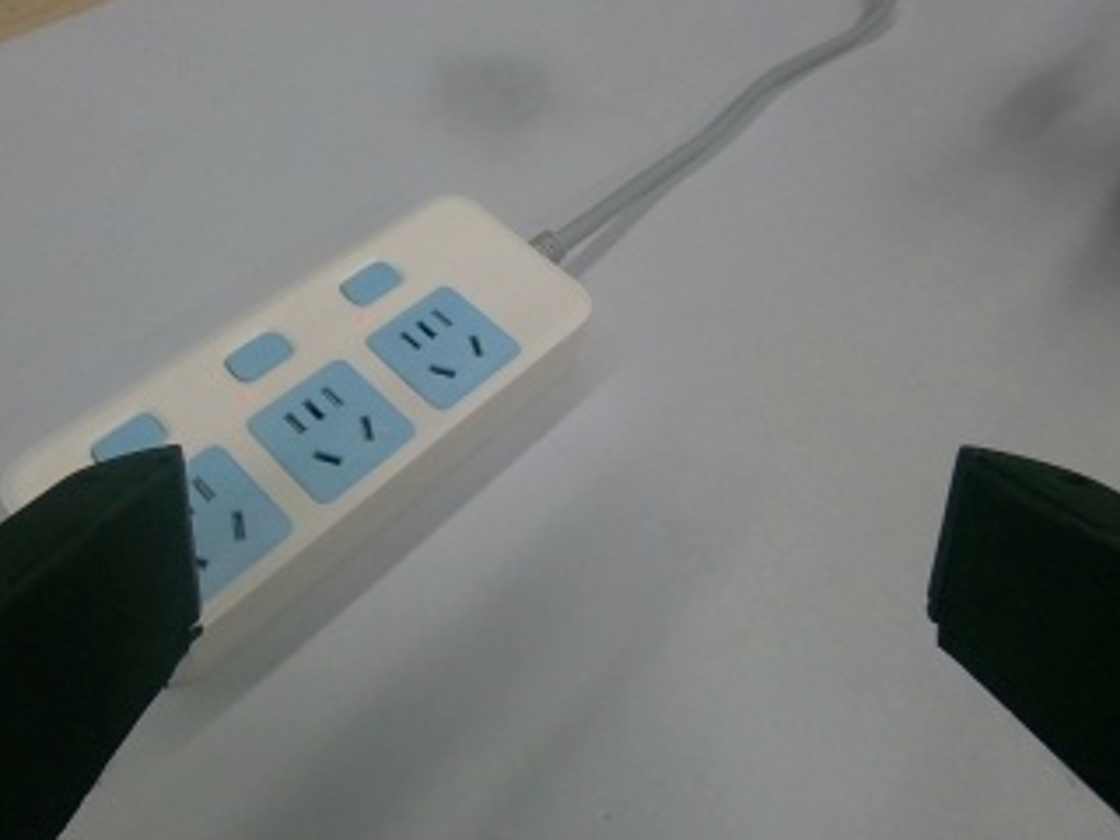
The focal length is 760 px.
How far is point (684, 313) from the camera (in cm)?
27.9
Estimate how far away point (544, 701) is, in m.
0.20
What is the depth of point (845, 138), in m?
0.34
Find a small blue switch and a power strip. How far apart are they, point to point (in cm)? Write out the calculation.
Small blue switch: pixel (365, 288), depth ≈ 23.5 cm
Power strip: pixel (337, 397), depth ≈ 21.4 cm
Difference in the image plane ≈ 3.4 cm
Depth difference = 23.5 - 21.4 = 2.1 cm
Total distance = √(difference in the image plane² + depth difference²) = √(3.4² + 2.1²) = 4.0 cm
